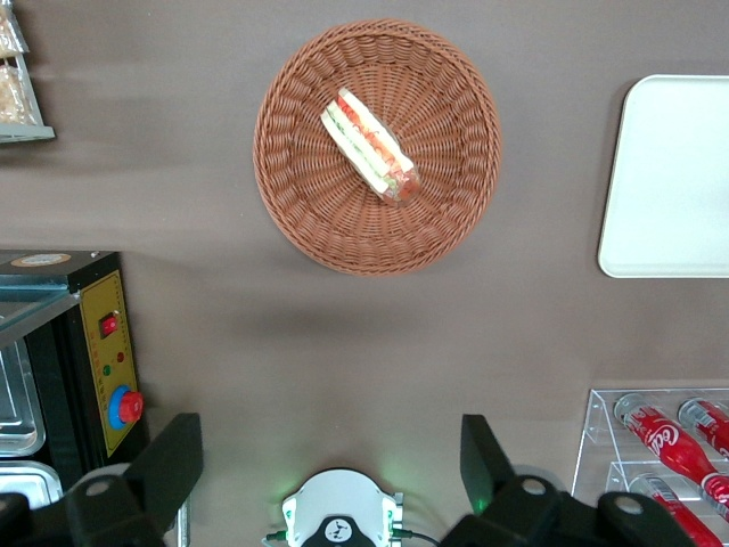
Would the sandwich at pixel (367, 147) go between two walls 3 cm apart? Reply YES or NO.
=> NO
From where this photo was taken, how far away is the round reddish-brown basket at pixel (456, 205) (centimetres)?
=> I'd estimate 56.7 cm.
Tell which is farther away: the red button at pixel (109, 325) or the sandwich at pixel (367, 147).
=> My answer is the red button.
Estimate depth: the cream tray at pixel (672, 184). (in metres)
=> Somewhere near 0.599 m.
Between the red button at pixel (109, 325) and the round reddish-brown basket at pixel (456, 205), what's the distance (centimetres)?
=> About 47.4 cm apart.
